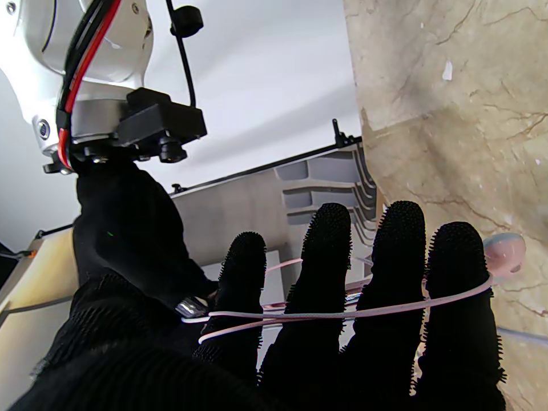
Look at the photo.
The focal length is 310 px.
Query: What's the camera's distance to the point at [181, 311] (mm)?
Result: The point at [181, 311] sits about 191 mm away.
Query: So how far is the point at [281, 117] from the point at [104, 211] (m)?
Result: Around 1.464 m, point to point.
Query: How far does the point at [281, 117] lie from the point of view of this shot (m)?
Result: 1.587 m from the camera.
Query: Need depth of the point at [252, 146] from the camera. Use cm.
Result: It's 168.9 cm away.
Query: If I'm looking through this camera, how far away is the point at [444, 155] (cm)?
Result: The depth is 40.1 cm.
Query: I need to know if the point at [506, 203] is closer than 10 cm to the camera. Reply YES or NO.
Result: NO
